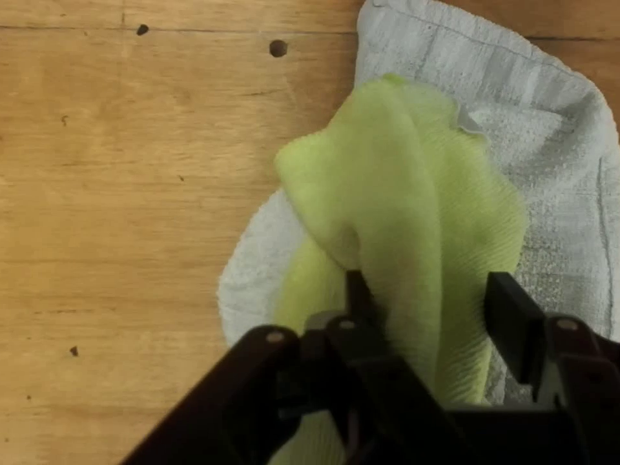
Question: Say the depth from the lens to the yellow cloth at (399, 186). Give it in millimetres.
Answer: 161 mm

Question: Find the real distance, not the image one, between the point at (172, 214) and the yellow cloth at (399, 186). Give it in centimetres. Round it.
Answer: 13 cm

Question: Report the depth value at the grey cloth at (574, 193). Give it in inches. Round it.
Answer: 9 in

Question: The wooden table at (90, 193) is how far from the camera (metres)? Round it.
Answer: 0.24 m

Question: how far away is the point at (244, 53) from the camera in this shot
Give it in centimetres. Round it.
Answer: 25 cm

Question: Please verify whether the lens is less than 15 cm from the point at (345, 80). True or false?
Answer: false

